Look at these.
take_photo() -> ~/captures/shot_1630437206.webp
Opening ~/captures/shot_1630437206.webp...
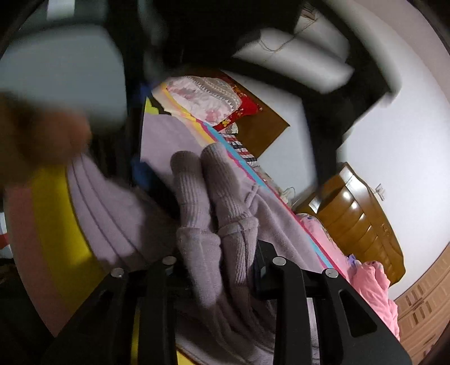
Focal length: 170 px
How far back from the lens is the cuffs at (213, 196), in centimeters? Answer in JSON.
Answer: {"answer_cm": 10.2}
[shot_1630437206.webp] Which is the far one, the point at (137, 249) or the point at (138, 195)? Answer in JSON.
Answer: {"answer": "point at (138, 195)"}
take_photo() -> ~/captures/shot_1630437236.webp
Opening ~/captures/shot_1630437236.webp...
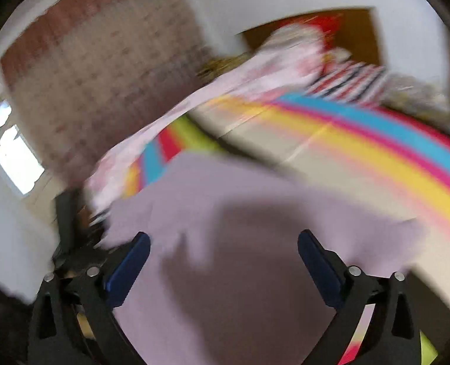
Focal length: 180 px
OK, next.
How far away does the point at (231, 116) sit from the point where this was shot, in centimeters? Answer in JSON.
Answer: {"answer_cm": 44.3}
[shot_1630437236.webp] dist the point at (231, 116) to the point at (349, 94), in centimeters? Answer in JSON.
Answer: {"answer_cm": 68.3}
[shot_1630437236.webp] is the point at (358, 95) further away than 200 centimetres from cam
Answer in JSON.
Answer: {"answer": false}
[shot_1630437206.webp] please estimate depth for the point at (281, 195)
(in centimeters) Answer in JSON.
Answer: {"answer_cm": 139.5}
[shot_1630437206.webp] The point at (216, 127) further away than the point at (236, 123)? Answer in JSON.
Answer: {"answer": false}
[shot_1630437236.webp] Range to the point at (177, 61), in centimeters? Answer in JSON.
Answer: {"answer_cm": 176.3}
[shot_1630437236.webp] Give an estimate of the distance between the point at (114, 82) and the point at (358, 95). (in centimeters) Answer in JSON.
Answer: {"answer_cm": 214.3}
